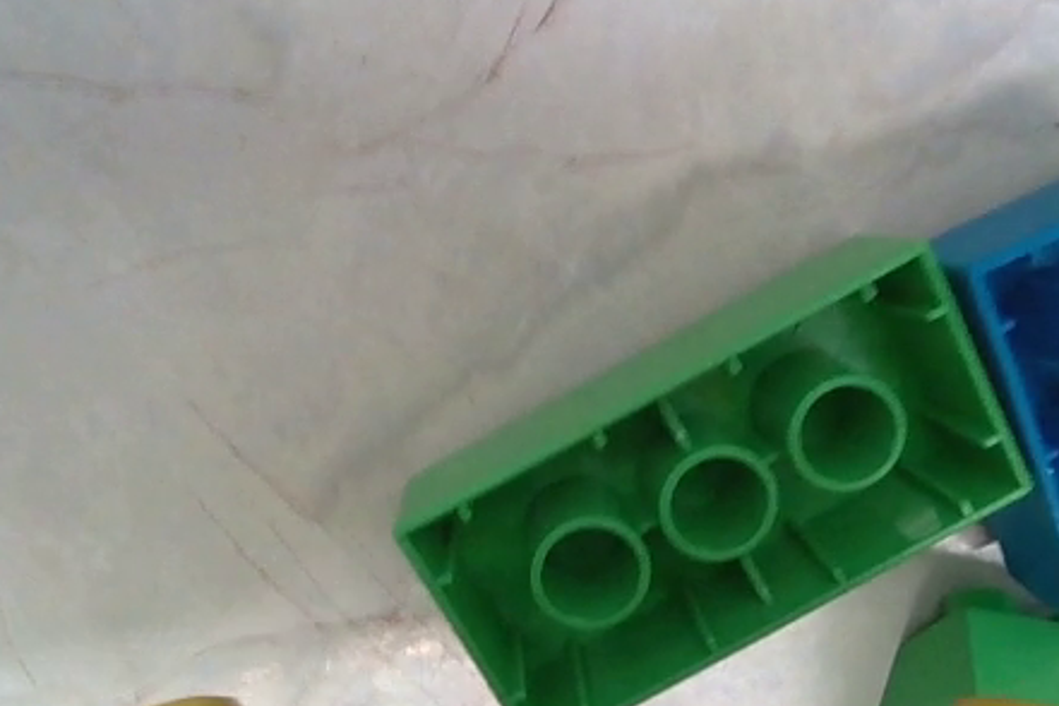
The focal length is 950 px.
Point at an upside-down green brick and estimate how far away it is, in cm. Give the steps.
Pixel: (712, 500)
Edges: (453, 628), (971, 347)
Span in the image = sqrt((971 - 453)^2 + (628 - 347)^2) = 589 px
Physical span: about 6.4 cm
Depth = focal length * physical span / span in the image = 950 * 6.4 / 589 = 10.3 cm
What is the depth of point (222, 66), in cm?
10.8
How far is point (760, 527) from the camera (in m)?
0.104
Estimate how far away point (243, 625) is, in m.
0.123
